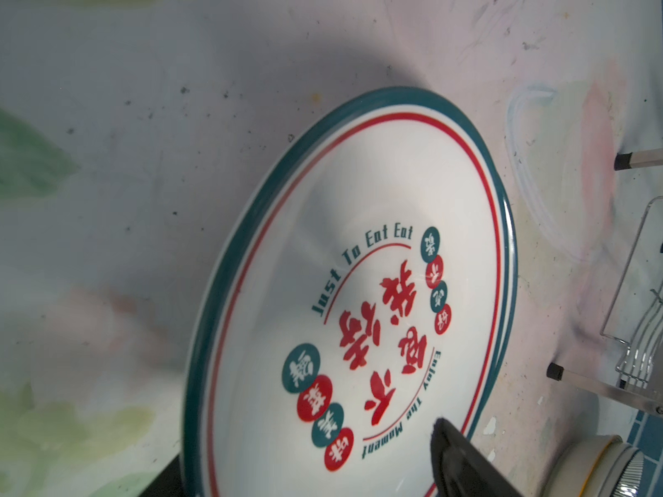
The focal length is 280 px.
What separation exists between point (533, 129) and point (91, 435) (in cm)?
30.6

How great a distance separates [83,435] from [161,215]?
0.251 ft

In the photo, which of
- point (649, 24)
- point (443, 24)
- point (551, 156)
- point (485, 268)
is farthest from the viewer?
point (649, 24)

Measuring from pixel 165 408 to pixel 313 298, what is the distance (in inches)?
2.75

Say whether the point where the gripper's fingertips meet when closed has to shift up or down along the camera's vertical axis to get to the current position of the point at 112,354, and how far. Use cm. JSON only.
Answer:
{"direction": "up", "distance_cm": 2.2}

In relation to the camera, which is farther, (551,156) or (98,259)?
(551,156)

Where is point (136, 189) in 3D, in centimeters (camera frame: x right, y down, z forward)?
(-6.5, -1.8, 9.3)

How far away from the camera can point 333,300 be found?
124 mm

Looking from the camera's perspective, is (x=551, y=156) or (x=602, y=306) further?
(x=602, y=306)

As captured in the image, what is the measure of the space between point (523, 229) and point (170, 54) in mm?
254

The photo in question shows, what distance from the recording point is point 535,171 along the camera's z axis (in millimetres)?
229

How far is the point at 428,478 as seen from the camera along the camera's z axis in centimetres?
16.3

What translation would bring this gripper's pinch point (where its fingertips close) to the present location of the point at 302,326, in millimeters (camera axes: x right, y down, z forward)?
(-11, -26, 22)

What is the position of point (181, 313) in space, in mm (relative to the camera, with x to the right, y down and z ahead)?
(-57, 23, 103)

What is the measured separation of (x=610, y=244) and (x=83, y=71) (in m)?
0.490

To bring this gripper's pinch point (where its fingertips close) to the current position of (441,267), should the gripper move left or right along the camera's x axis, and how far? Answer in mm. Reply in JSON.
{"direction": "right", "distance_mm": 65}

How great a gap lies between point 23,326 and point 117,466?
0.058 metres

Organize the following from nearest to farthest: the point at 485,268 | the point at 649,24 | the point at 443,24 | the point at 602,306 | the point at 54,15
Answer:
the point at 54,15 < the point at 443,24 < the point at 485,268 < the point at 649,24 < the point at 602,306

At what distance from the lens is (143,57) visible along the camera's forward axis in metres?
0.091

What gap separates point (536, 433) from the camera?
0.310 m

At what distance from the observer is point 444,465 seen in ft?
0.281

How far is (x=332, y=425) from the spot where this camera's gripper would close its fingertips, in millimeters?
45

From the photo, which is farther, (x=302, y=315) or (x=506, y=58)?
(x=506, y=58)

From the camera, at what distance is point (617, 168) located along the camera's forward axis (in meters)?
0.313

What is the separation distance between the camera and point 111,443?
9.6 cm

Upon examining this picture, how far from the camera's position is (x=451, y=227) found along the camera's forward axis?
6.27 inches

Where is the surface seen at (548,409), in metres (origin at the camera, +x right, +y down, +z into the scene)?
(0.252, 0.176, 0.318)
